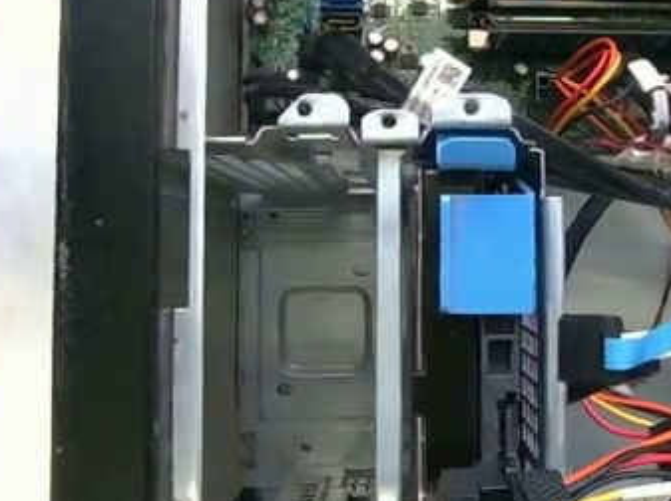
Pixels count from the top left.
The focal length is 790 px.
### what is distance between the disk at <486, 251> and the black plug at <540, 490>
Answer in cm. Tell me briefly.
Approximately 5.1cm.

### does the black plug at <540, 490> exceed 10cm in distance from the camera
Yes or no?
yes

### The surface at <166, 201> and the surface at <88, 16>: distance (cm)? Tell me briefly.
That's roughly 3.9cm.

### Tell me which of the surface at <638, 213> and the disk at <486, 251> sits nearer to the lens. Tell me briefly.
The disk at <486, 251>, I think.

